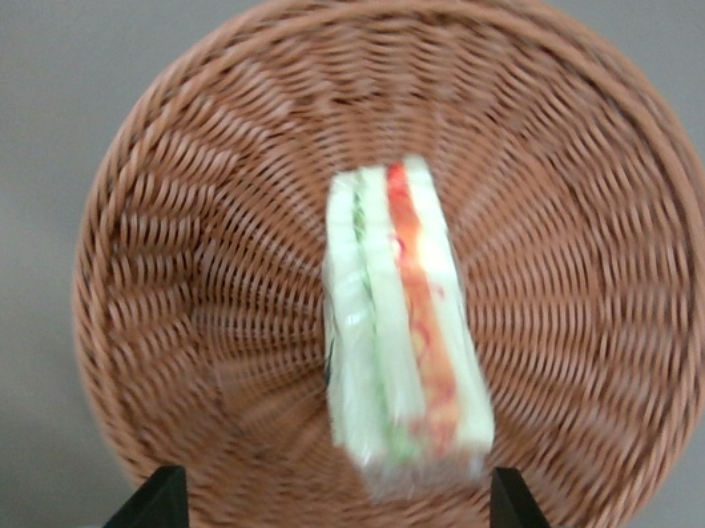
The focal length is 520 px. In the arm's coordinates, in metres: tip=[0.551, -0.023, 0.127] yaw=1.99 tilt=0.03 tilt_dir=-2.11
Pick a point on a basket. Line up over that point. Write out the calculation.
Basket: at (193, 250)
Spot straight below the gripper: (343, 473)
Error right in the image ≈ -0.086 m
Error up in the image ≈ 0.068 m
Image right, in the arm's axes = (cos(yaw), sin(yaw)) = (cos(1.99), sin(1.99)) = (-0.407, 0.913)
Image up, in the arm's axes = (-sin(yaw), cos(yaw)) = (-0.913, -0.407)
Move = error right * image right + error up * image up = -0.086 * (-0.407, 0.913) + 0.068 * (-0.913, -0.407) = (-0.027, -0.106) m
New position = tip + move = (0.551, -0.023) + (-0.027, -0.106) = (0.524, -0.129) m
Length of the move = sqrt((-0.027)^2 + (-0.106)^2) = 0.109 m
Lined up before moving (within 0.02 m)? 0.109 >= 0.02, so no
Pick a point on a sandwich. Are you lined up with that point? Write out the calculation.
Sandwich: at (405, 330)
Spot straight below the gripper: (343, 473)
Error right in the image ≈ 0.021 m
Error up in the image ≈ 0.042 m
Image right, in the arm's axes = (cos(yaw), sin(yaw)) = (cos(1.99), sin(1.99)) = (-0.407, 0.913)
Image up, in the arm's axes = (-sin(yaw), cos(yaw)) = (-0.913, -0.407)
Move = error right * image right + error up * image up = 0.021 * (-0.407, 0.913) + 0.042 * (-0.913, -0.407) = (-0.047, 0.002) m
New position = tip + move = (0.551, -0.023) + (-0.047, 0.002) = (0.504, -0.021) m
Length of the move = sqrt((-0.047)^2 + 0.002^2) = 0.047 m
Lined up (within 0.02 m)? 0.047 >= 0.02, so no
